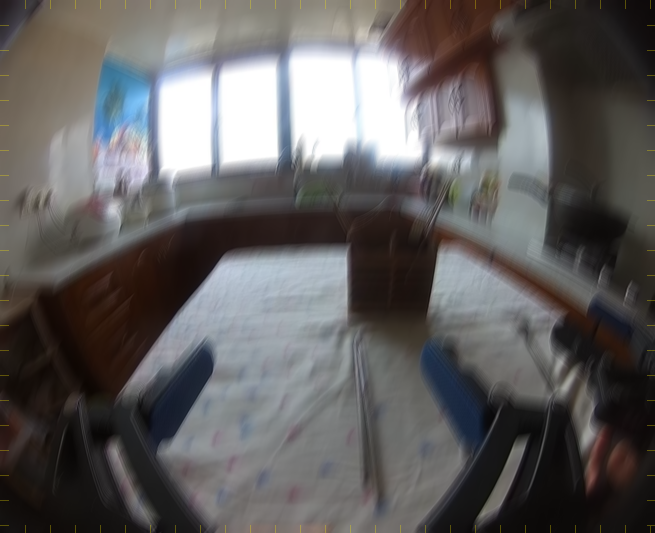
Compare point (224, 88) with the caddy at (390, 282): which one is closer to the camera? That would be the caddy at (390, 282).
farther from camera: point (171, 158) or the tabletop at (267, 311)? Point (171, 158), I'd say.
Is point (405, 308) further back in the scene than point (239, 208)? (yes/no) no
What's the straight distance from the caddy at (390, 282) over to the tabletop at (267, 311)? 0.7 feet
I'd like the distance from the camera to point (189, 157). Depth: 6.8 feet.
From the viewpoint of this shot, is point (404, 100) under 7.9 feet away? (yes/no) yes
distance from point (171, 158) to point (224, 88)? It comes to 2.8 feet.
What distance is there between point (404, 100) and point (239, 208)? Estimated: 5.4 feet.
